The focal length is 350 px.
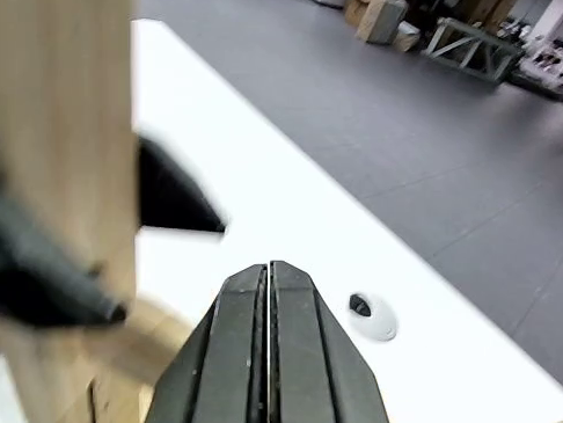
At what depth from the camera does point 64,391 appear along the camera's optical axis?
3.89 inches

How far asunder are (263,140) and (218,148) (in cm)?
8.5

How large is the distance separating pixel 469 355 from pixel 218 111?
17.68 inches

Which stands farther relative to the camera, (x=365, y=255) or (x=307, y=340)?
(x=365, y=255)

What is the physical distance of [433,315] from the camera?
359 millimetres

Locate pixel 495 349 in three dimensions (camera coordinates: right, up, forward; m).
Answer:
(0.213, -0.138, 0.351)

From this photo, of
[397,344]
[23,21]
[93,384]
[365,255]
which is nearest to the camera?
[23,21]

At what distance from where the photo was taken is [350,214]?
17.80 inches

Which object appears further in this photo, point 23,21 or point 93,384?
point 93,384

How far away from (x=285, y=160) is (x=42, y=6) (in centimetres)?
44.3

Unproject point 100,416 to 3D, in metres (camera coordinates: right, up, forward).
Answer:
(-0.069, -0.077, 0.122)

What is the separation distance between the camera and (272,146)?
52.3 cm

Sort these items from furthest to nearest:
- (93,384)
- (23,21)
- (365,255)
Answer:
(365,255) → (93,384) → (23,21)

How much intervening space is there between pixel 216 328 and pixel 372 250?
0.36 metres

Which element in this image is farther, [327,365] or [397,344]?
[397,344]

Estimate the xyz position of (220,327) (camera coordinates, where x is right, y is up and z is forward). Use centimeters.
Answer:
(-1.2, -2.3, 6.8)

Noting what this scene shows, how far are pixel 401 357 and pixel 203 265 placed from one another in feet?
0.63

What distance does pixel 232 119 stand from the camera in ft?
1.77

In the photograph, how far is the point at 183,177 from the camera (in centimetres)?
11.8

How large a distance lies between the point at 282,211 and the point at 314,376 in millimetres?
349

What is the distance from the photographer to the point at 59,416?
10.2 cm

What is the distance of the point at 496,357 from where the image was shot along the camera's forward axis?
34.2 centimetres

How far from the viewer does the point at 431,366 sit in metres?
0.31
